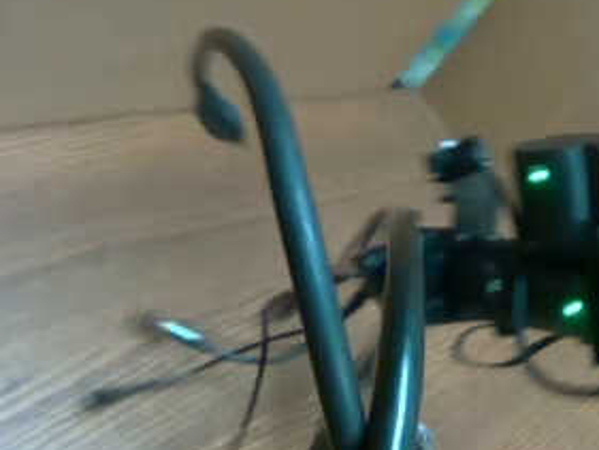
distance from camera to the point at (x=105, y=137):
31.1 inches.
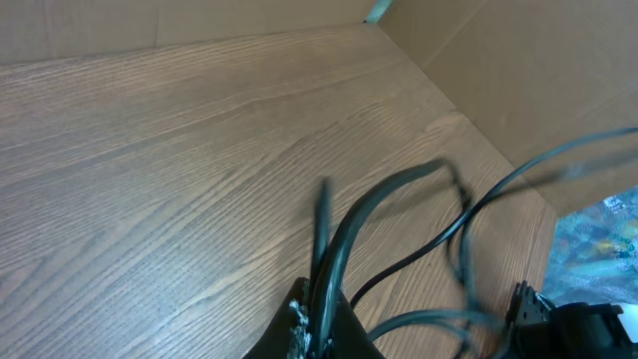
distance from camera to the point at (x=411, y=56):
40.5 inches.
